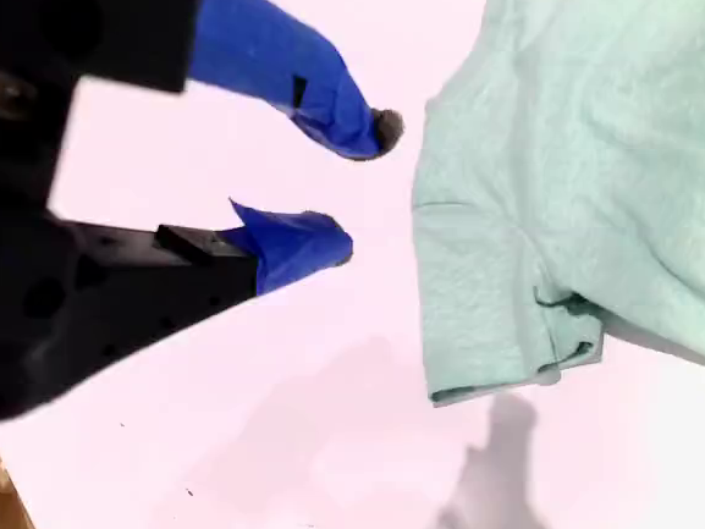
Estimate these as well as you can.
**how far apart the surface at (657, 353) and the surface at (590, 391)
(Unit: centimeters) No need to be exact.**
2 centimetres

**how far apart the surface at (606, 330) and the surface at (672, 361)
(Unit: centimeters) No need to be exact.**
2 centimetres

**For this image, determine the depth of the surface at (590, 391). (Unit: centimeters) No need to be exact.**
13 centimetres

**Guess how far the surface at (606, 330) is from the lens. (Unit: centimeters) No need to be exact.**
13 centimetres

